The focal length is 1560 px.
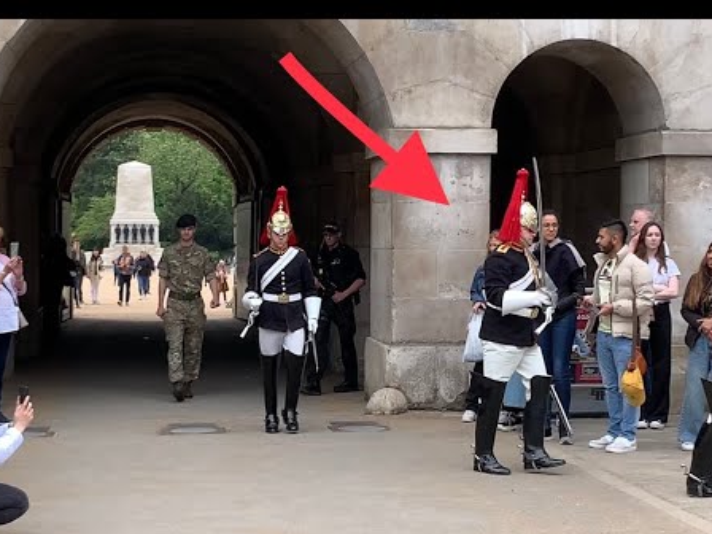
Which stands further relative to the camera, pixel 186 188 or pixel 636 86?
pixel 186 188

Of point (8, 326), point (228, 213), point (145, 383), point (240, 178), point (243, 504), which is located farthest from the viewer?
point (228, 213)

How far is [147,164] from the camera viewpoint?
59.1 metres

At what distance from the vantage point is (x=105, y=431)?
40.7 ft

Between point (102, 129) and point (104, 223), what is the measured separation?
30.0 meters

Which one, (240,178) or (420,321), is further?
(240,178)

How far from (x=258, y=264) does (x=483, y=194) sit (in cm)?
235

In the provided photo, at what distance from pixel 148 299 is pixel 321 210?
21.7 m

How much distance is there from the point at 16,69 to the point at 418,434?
635cm

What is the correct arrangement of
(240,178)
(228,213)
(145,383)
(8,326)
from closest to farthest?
1. (8,326)
2. (145,383)
3. (240,178)
4. (228,213)

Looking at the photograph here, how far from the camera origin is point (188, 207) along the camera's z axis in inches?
2462

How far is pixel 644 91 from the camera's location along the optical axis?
14.1 metres

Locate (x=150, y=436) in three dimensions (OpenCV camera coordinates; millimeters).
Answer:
(-1604, 1319, 12159)

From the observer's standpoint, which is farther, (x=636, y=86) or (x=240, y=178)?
(x=240, y=178)

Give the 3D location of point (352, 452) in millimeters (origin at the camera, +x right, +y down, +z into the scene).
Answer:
(-29, 1341, 11270)

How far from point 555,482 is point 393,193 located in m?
4.29

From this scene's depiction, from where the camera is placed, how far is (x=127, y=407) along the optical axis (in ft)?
46.1

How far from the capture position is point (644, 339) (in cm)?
1211

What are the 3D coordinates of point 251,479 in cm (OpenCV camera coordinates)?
(-67, 136, 1001)

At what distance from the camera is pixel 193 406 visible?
46.7ft

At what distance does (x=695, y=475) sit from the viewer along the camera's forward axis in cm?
937

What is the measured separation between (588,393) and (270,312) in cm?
322

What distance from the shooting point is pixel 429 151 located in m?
13.5
